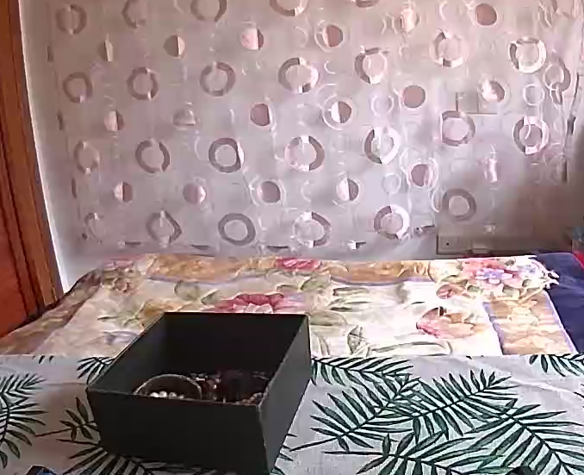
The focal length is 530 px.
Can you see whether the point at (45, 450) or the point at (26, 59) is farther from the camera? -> the point at (26, 59)
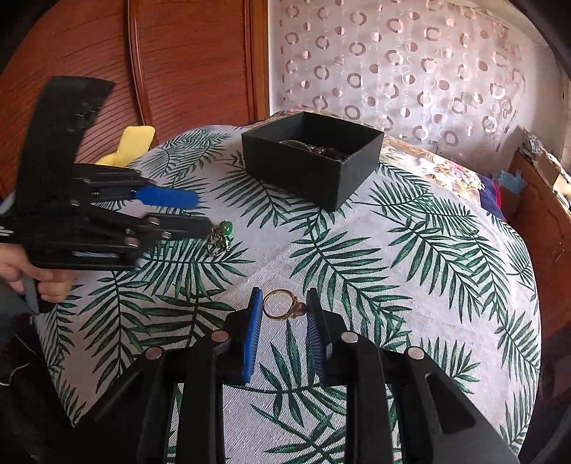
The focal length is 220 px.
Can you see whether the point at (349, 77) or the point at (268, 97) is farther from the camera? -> the point at (268, 97)
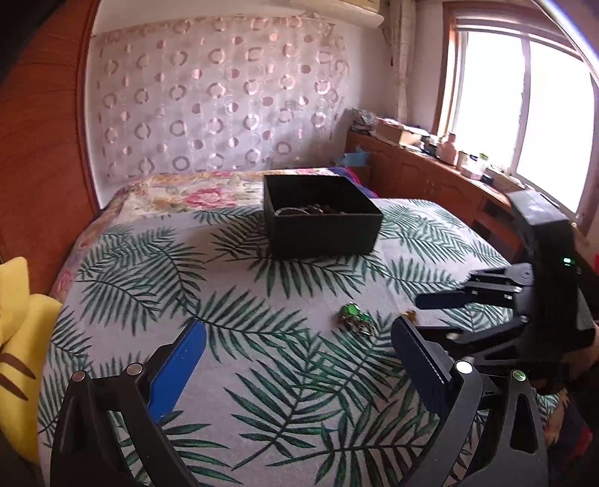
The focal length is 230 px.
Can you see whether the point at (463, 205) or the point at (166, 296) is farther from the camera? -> the point at (463, 205)
